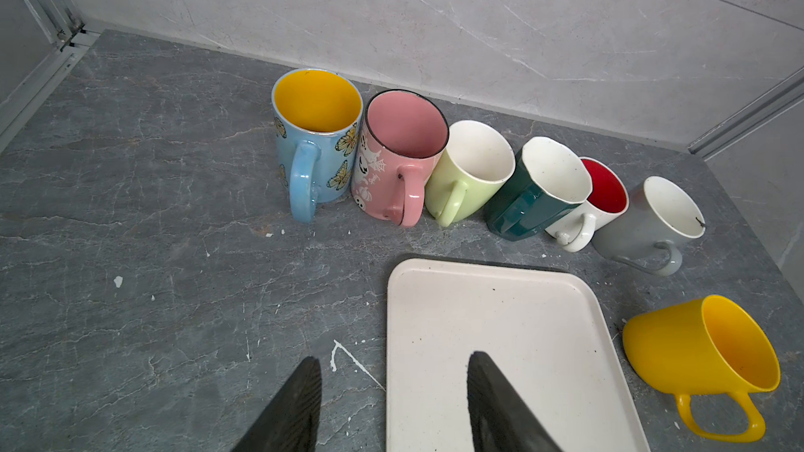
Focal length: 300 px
In image pixel coordinates, with x growing rightward, does the grey mug at pixel (661, 221) have a larger x value than the dark teal mug at pixel (510, 214)?
yes

For a person facing the camera, which one is on their right, the yellow mug at pixel (697, 347) or the dark teal mug at pixel (510, 214)?
the dark teal mug

From the camera's view, the space between the yellow mug at pixel (697, 347) and the pale green mug at pixel (460, 177) lies on which side of the yellow mug at pixel (697, 347), right or left?
left

In this photo, which edge of the grey mug at pixel (661, 221) faces toward the pale green mug at pixel (460, 177): right or left?
left

Reading the photo row by row from the top, which of the dark teal mug at pixel (510, 214) or the yellow mug at pixel (697, 347) would you reach first?
the dark teal mug

